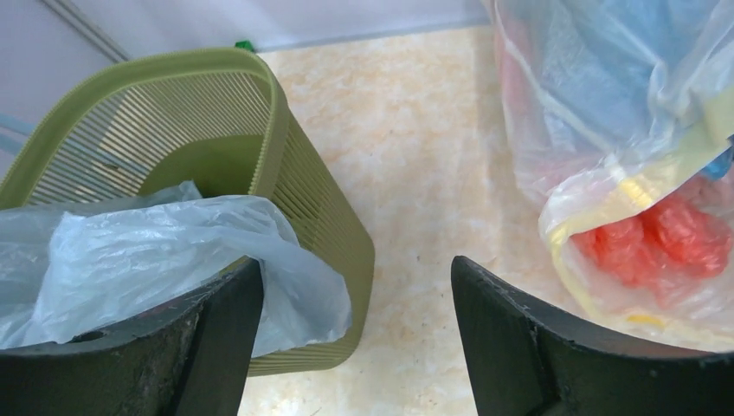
[request] Could you work out the distance between the spot at x=444, y=318 and the spot at x=160, y=116?
A: 375 mm
B: 653 mm
[reply] A
[request] Now determine: the spot at x=439, y=355 or the spot at x=525, y=336, which is farther from the camera?
A: the spot at x=525, y=336
B: the spot at x=439, y=355
[reply] B
[request] Give me the direct distance from the spot at x=571, y=68 to the spot at x=698, y=137.
A: 51 mm
B: 399 mm
C: 201 mm
D: 102 mm
[reply] D
